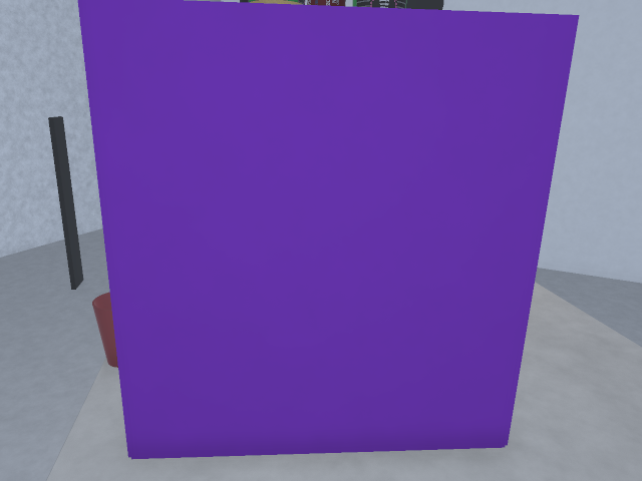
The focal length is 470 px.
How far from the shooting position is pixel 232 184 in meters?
0.496

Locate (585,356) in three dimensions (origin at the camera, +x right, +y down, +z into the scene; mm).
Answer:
(476, 209, 858)

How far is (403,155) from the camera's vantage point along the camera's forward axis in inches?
19.76

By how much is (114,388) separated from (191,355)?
258 mm

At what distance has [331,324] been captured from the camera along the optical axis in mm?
552

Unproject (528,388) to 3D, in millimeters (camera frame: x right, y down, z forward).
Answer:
(329, 235, 756)

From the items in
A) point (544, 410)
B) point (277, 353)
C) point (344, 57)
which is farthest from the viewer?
point (544, 410)

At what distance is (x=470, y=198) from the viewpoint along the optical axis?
1.712ft

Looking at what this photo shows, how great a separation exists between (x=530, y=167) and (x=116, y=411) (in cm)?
63.0

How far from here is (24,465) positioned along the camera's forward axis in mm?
1758

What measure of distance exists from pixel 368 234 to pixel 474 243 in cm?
12.3

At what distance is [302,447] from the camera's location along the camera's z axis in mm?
599

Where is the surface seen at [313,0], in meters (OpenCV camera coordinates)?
(-0.010, -0.302, 0.594)

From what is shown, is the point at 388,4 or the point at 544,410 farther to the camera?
the point at 544,410

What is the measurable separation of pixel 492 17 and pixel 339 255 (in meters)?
0.286

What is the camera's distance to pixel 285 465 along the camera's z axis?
58.2 cm

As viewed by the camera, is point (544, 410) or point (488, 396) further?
point (544, 410)

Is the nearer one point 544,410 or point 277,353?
point 277,353

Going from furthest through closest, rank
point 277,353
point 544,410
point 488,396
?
point 544,410 → point 488,396 → point 277,353

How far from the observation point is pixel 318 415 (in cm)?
58.7

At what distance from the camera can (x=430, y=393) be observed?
23.25 inches

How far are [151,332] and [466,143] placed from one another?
0.406m

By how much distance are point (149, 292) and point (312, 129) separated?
0.827 ft
